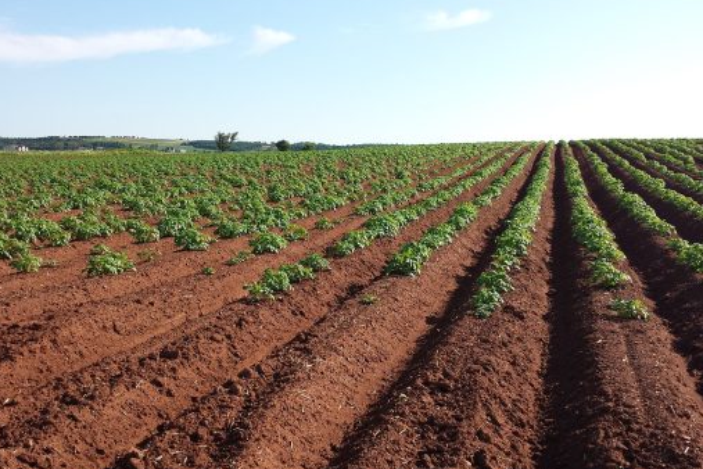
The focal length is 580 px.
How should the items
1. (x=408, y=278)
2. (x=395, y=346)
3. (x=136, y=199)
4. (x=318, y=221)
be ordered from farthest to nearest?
(x=136, y=199) → (x=318, y=221) → (x=408, y=278) → (x=395, y=346)

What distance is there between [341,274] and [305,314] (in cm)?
277

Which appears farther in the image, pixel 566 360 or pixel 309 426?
pixel 566 360

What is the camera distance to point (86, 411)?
7219 millimetres

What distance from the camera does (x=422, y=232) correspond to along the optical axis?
68.5ft

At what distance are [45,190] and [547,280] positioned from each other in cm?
2903

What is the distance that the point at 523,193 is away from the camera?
3213 cm

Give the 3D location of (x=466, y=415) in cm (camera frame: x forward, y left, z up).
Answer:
(753, -148, -232)

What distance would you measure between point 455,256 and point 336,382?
9.24 m

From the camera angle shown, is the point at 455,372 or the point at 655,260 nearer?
the point at 455,372

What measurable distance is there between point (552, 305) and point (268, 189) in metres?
23.7

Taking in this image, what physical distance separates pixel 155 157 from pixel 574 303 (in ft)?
218

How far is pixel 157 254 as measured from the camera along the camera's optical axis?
16196mm

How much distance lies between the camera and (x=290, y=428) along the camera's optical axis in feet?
23.3

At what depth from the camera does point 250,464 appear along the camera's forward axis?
6.26 m

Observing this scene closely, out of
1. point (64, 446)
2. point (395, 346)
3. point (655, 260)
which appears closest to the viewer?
point (64, 446)

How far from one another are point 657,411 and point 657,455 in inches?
43.8

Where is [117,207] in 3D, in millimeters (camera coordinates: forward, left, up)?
(27358, 11020, 1271)

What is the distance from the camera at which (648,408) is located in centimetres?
754

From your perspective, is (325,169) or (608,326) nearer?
(608,326)

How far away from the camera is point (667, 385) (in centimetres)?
835

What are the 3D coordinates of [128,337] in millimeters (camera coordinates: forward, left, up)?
(10169, 3901, -1805)

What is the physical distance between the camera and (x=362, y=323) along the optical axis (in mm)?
10754
